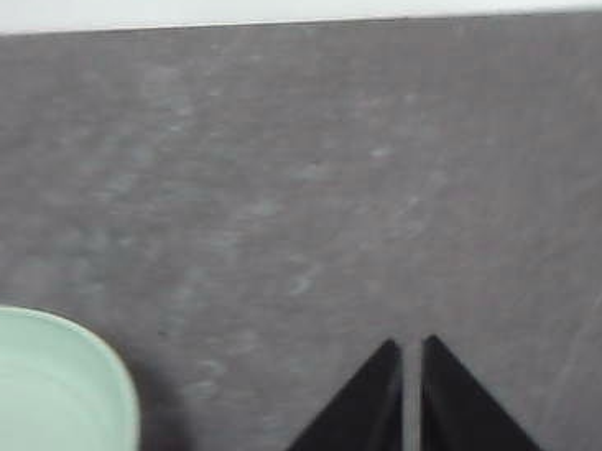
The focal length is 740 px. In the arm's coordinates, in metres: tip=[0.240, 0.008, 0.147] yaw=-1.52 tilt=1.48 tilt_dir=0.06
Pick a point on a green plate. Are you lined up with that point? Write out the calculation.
Green plate: pixel (5, 409)
Spot straight below the gripper: below the picture
Offset right in the picture: about -0.177 m
Offset up in the picture: about 0.129 m
Picture right, in the arm's axes = (cos(yaw), sin(yaw)) = (cos(-1.52), sin(-1.52)) = (0.051, -0.999)
Picture up, in the arm's axes = (-sin(yaw), cos(yaw)) = (0.999, 0.051)
Move = offset right * picture right + offset up * picture up = -0.177 * (0.051, -0.999) + 0.129 * (0.999, 0.051) = (0.120, 0.183) m
Target = tip + move = (0.240, 0.008) + (0.120, 0.183) = (0.360, 0.191) m
Length of the move = sqrt(0.120^2 + 0.183^2) = 0.219 m
Lined up (within 0.02 m)? 0.219 >= 0.02, so no
